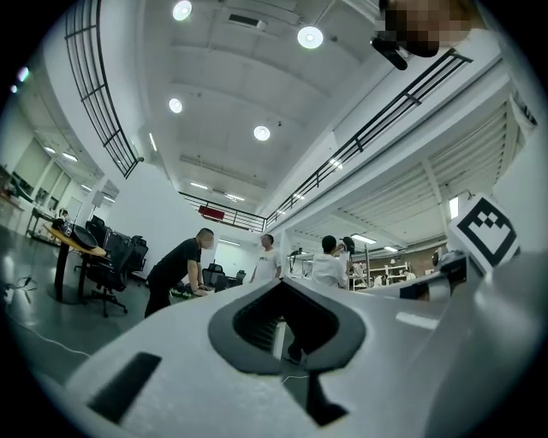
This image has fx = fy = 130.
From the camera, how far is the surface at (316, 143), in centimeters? 369.3 centimeters
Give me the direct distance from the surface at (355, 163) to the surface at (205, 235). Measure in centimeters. 239.7 centimeters
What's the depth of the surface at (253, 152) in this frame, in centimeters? 496.6 centimeters
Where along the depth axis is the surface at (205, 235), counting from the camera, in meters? 1.512 meters
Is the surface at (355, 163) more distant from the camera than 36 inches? Yep
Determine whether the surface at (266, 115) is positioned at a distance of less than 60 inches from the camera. Nope
